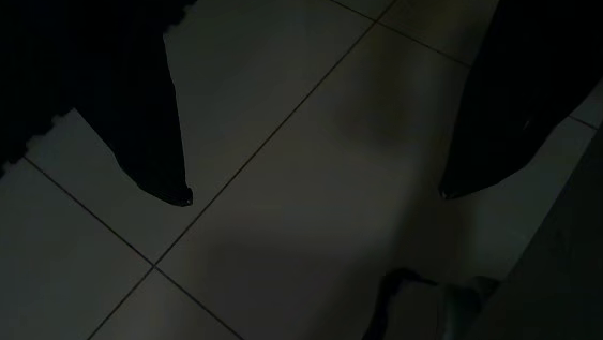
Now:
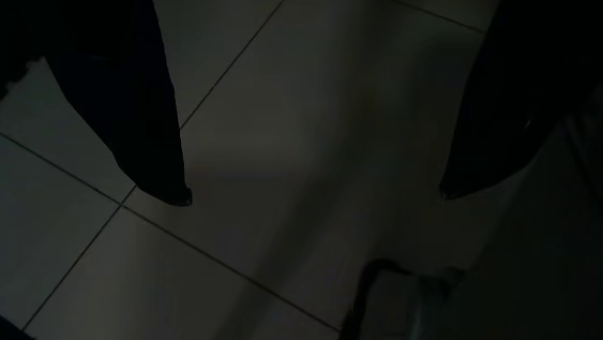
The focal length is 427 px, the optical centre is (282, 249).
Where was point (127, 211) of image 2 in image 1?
[160, 274]
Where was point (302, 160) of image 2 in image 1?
[351, 241]
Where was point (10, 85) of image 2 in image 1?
[56, 118]
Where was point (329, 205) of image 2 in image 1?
[375, 297]
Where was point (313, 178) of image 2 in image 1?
[361, 264]
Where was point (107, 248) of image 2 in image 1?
[136, 313]
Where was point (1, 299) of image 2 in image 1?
out of view
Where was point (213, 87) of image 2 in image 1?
[264, 146]
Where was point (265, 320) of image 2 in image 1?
out of view
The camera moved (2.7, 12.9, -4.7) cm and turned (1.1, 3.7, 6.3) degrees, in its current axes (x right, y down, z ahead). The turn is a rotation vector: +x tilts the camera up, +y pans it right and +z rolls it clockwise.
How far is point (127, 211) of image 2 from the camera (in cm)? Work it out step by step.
In image 1: (160, 274)
Lens distortion: small
Without the rotation = (160, 274) rotated by (-1.1, -3.7, -6.3) degrees = (133, 298)
Parallax in y = 298 − 211 = 87 px
Pixels from centre = 298 − 249 = 49 px
Depth = (focal length × move down − pixels from centre × move ahead) / parallax = (427 × 12.9 − 49 × (-4.7)) / 87 = (5508.3 − (-230.3)) / 87 = 5738.6 / 87 = 66.0 cm
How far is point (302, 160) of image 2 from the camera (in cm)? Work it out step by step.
In image 1: (351, 241)
Lens distortion: small
Without the rotation = (351, 241) rotated by (-1.1, -3.7, -6.3) degrees = (322, 243)
Parallax in y = 243 − 160 = 83 px
Pixels from centre = 243 − 249 = -6 px
Depth = (focal length × move down − pixels from centre × move ahead) / parallax = (427 × 12.9 − (-6) × (-4.7)) / 83 = (5508.3 − 28.2) / 83 = 5480.1 / 83 = 66.0 cm
